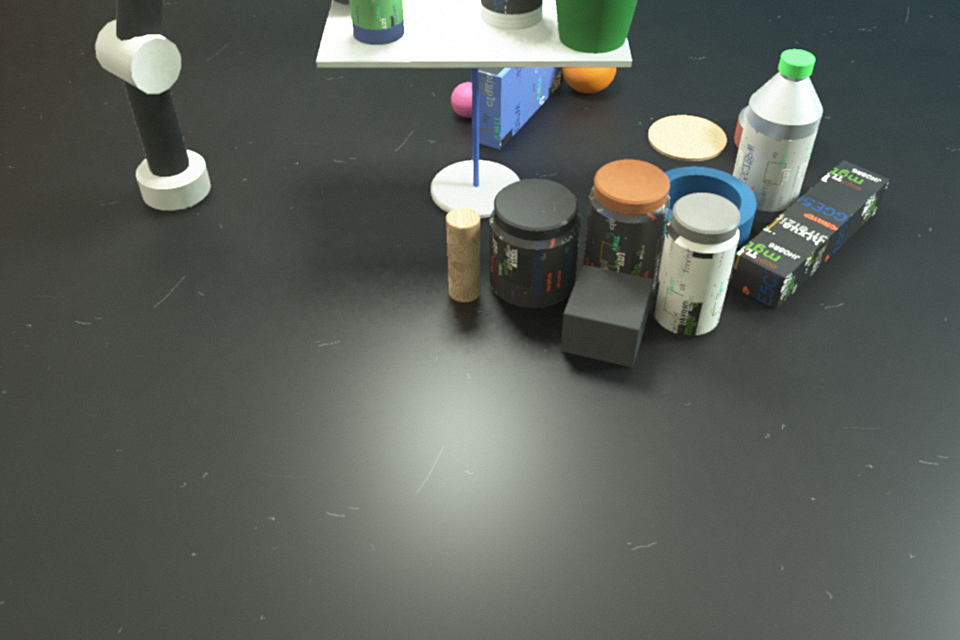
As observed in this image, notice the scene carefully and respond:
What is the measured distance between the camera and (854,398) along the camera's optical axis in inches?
31.00

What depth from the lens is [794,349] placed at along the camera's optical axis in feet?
2.72

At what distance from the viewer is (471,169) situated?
3.328ft

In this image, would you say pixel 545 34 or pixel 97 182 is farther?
pixel 97 182

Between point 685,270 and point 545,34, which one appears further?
point 545,34

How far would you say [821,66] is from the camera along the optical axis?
1.19m

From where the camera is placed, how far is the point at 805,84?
871 mm

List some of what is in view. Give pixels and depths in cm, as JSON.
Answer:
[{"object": "cylinder", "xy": [463, 254], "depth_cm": 83.3}, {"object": "coaster", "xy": [687, 138], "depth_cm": 106.2}]

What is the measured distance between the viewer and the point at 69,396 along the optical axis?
79.3cm

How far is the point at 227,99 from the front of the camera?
44.70 inches

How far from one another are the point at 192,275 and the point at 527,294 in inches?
12.87

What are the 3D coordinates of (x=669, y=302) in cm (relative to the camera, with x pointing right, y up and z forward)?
(16.6, 1.5, 81.9)

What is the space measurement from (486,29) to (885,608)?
0.58 meters

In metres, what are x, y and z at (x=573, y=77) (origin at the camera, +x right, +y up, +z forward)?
(0.111, 0.289, 1.112)

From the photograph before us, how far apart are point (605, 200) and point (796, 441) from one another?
25.3 centimetres

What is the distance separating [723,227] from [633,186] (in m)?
0.09

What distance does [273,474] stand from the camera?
28.90 inches
